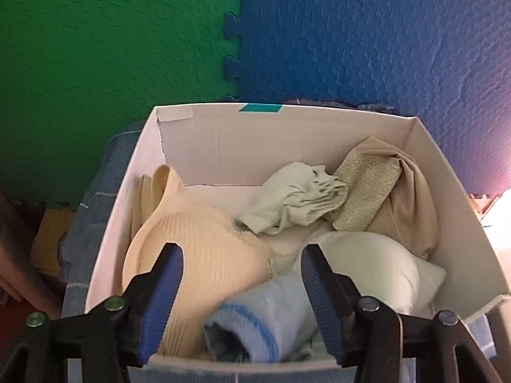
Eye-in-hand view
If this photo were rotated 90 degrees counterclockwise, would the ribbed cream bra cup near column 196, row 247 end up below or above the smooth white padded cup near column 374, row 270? below
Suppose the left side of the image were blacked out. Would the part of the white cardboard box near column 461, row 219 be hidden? no
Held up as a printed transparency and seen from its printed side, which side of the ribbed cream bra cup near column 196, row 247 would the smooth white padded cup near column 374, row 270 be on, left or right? right
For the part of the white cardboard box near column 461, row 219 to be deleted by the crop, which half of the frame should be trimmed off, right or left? right
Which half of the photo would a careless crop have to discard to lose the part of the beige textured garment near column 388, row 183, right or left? right
